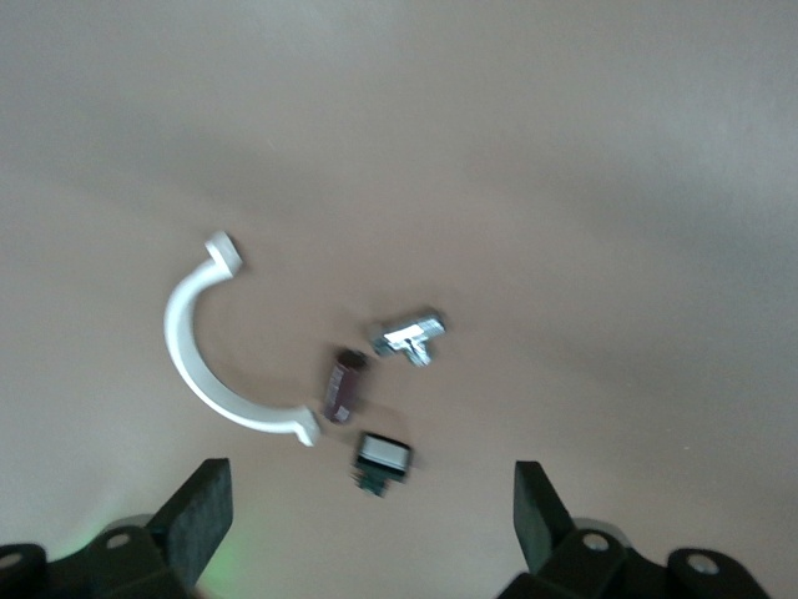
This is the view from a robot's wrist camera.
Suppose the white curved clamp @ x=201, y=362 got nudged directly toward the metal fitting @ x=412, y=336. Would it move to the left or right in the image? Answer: Right
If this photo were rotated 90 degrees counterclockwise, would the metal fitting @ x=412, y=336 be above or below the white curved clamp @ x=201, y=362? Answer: Above
